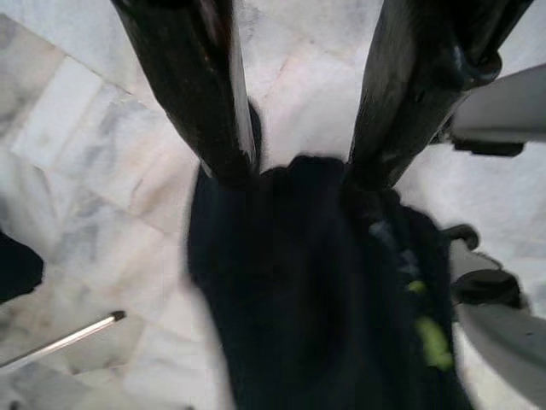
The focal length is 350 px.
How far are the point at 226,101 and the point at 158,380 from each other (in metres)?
1.036

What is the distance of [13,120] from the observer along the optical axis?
761 millimetres

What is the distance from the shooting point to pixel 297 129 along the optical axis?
2.383ft

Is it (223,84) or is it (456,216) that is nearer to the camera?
(223,84)

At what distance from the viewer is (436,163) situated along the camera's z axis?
2.408 ft

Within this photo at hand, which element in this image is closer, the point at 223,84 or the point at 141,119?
the point at 223,84

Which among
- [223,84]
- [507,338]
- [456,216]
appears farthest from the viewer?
[456,216]

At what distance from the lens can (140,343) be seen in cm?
91.1

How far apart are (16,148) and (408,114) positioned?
92.2 cm

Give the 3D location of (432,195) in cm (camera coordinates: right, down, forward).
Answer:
(33.1, -1.0, 71.9)

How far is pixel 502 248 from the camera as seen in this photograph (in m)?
0.716

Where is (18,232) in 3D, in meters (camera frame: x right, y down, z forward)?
(-0.616, 0.080, 0.832)

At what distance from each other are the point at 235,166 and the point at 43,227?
94.1 cm

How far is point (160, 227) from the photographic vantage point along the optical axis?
2.663ft

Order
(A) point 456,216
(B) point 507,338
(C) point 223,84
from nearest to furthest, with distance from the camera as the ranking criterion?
(C) point 223,84, (B) point 507,338, (A) point 456,216

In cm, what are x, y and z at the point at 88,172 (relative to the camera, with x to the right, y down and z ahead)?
(-41.7, -6.1, 77.7)

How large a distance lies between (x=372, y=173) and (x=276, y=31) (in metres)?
0.765

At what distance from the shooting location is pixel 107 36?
76.7cm

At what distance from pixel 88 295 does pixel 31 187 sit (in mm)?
296

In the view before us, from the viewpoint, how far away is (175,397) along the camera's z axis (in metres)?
0.928

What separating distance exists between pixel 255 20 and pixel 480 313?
0.695m

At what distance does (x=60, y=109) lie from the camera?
0.757 metres

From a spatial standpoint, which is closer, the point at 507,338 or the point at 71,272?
the point at 507,338
